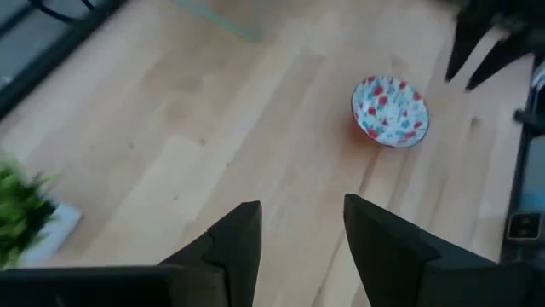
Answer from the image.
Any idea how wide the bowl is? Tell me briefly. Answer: Probably around 11.3 centimeters.
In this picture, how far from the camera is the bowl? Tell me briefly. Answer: Maybe 43.6 centimeters.
